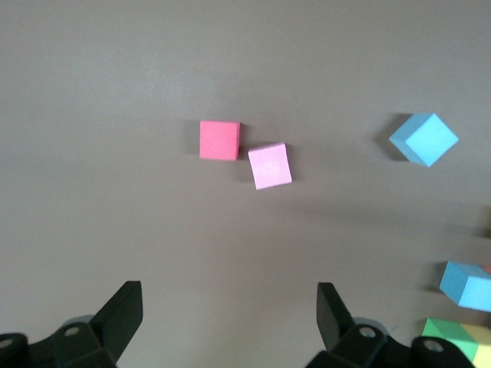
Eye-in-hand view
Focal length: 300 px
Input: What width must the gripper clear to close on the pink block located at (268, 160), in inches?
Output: 2 in
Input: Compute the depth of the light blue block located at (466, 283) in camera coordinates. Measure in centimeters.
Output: 52 cm
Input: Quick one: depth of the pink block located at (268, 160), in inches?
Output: 19 in
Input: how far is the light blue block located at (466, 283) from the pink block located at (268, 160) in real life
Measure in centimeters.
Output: 41 cm
